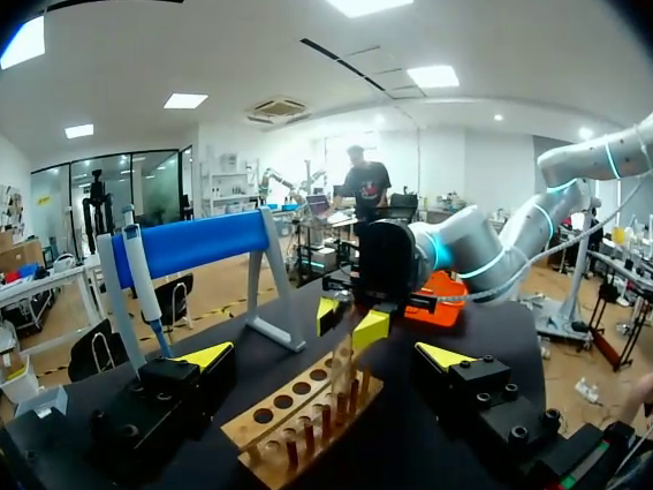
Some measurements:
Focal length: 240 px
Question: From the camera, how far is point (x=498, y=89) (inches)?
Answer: 87.3 in

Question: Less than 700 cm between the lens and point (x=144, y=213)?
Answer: yes

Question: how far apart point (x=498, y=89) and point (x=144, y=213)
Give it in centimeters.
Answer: 697.2 cm

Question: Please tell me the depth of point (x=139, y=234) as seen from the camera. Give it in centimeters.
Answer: 23.4 cm

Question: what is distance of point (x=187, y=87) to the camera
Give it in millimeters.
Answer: 2399 mm

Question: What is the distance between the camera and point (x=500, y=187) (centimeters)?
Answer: 390.5 cm

